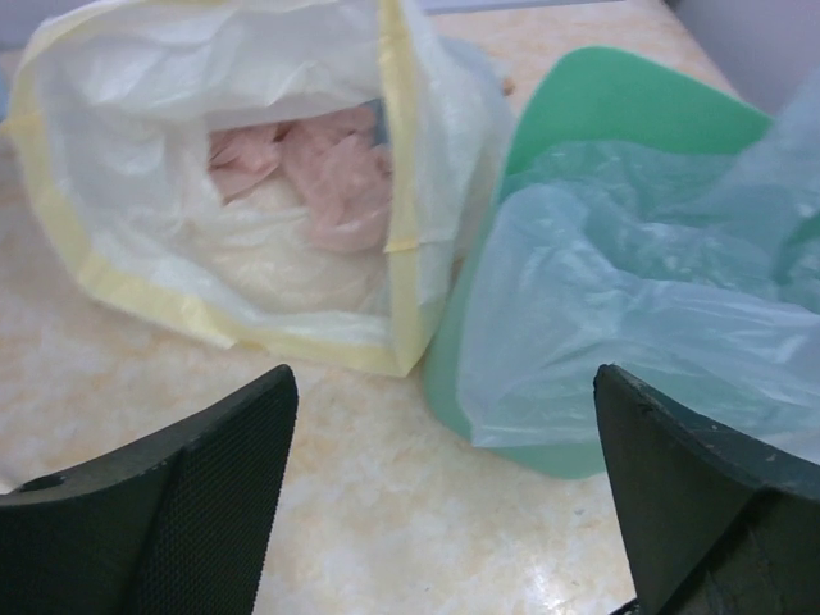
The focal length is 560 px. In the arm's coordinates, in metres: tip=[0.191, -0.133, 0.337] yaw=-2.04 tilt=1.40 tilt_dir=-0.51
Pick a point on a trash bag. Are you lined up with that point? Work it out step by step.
Trash bag: pixel (706, 269)
Going straight down, the gripper lands at: (357, 540)
Error right in the picture ≈ 0.127 m
Error up in the picture ≈ 0.080 m
Picture right, in the arm's axes = (cos(yaw), sin(yaw)) = (cos(-2.04), sin(-2.04)) = (-0.452, -0.892)
Picture up, in the arm's axes = (-sin(yaw), cos(yaw)) = (0.892, -0.452)
Move = error right × picture right + error up × picture up = 0.127 × (-0.452, -0.892) + 0.080 × (0.892, -0.452) = (0.014, -0.149) m
New position = tip + move = (0.191, -0.133) + (0.014, -0.149) = (0.205, -0.282) m
Distance to move = √(0.014² + (-0.149)²) = 0.150 m
Lined up (within 0.02 m)? 0.150 ≥ 0.02, so no
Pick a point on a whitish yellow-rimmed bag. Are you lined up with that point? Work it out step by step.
Whitish yellow-rimmed bag: pixel (144, 71)
Going straight down, the gripper lands at: (357, 540)
Error right in the picture ≈ -0.173 m
Error up in the picture ≈ 0.253 m
Picture right, in the arm's axes = (cos(yaw), sin(yaw)) = (cos(-2.04), sin(-2.04)) = (-0.452, -0.892)
Picture up, in the arm's axes = (-sin(yaw), cos(yaw)) = (0.892, -0.452)
Move = error right × picture right + error up × picture up = -0.173 × (-0.452, -0.892) + 0.253 × (0.892, -0.452) = (0.304, 0.040) m
New position = tip + move = (0.191, -0.133) + (0.304, 0.040) = (0.495, -0.093) m
Distance to move = √(0.304² + 0.040²) = 0.307 m
Lined up (within 0.02 m)? 0.307 ≥ 0.02, so no
